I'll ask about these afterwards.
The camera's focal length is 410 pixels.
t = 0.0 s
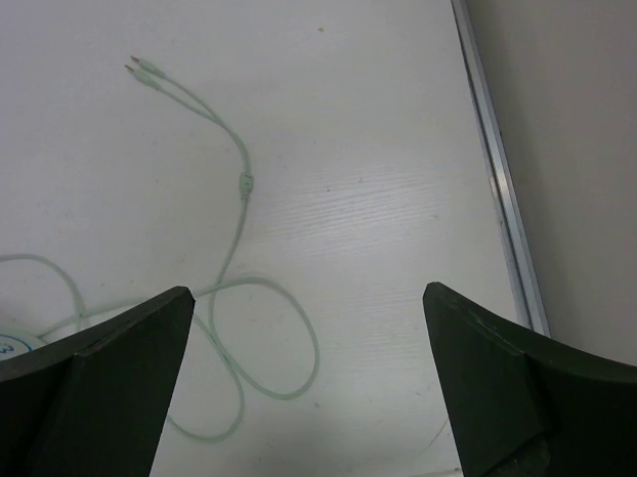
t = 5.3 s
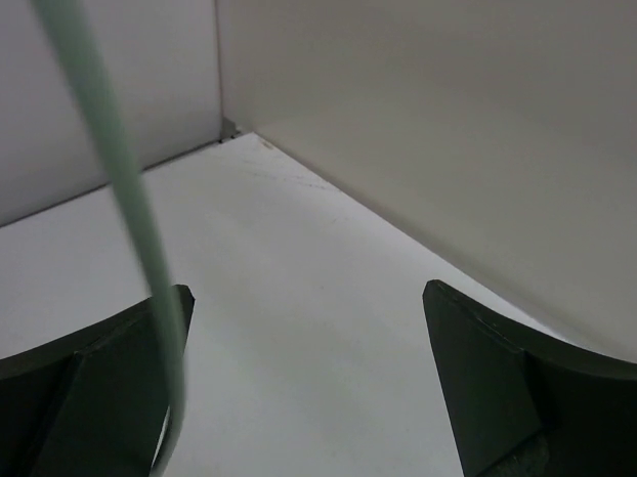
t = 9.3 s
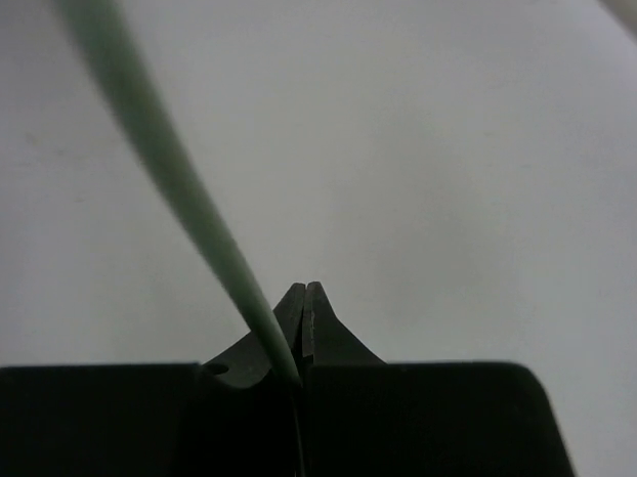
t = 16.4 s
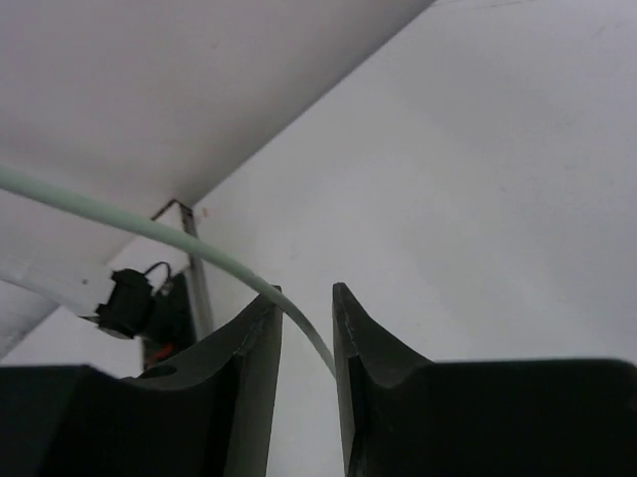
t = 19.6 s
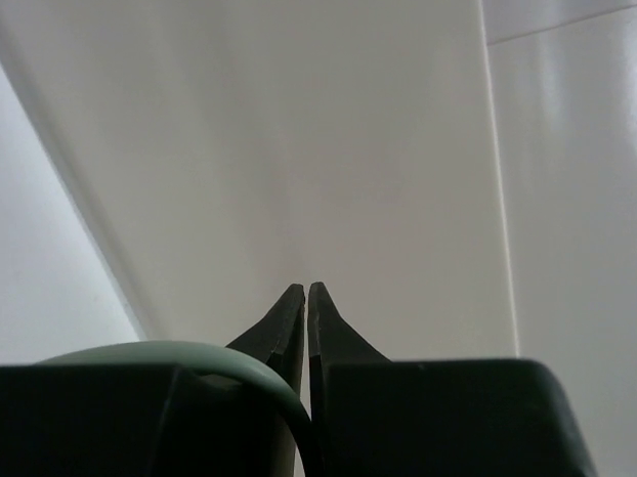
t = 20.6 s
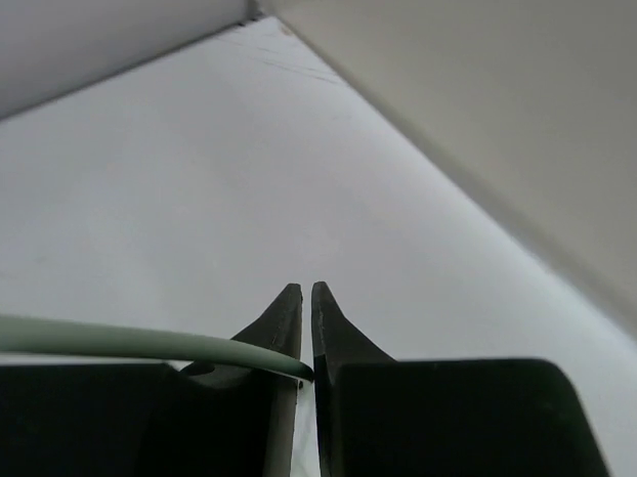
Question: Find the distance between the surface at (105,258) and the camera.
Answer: Approximately 0.519 meters.

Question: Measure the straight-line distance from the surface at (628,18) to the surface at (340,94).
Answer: Approximately 0.413 meters.

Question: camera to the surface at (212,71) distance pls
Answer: Approximately 0.699 meters.

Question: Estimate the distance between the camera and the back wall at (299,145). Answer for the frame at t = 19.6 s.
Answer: Approximately 0.476 meters.

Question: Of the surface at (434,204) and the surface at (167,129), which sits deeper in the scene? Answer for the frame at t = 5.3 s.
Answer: The surface at (167,129).

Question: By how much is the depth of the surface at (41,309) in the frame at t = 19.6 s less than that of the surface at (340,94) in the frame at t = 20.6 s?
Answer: 0.198 meters.

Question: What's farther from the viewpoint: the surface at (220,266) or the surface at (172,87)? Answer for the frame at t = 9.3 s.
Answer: The surface at (172,87).

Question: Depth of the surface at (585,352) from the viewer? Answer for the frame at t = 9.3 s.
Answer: Approximately 0.304 meters.

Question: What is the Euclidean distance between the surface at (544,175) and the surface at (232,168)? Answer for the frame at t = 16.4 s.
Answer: Approximately 0.615 meters.

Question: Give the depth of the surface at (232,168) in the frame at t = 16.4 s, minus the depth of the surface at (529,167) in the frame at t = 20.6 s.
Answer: 0.374 meters.

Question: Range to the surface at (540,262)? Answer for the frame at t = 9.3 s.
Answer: Approximately 0.329 meters.

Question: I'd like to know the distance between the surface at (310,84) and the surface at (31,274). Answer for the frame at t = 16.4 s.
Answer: Approximately 0.581 meters.

